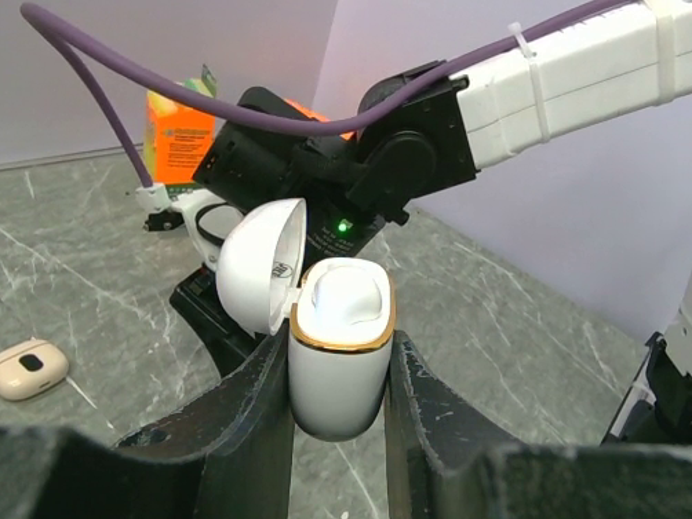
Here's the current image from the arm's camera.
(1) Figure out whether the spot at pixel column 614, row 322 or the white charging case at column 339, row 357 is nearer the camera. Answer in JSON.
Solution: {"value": "white charging case at column 339, row 357"}
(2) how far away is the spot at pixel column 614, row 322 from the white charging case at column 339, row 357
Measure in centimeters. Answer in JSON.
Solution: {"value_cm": 79.8}
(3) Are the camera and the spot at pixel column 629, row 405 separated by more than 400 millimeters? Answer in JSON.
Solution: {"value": true}
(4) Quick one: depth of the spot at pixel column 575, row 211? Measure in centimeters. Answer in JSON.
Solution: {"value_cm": 78.1}
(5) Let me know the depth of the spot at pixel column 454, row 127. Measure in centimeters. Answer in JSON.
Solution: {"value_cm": 30.1}
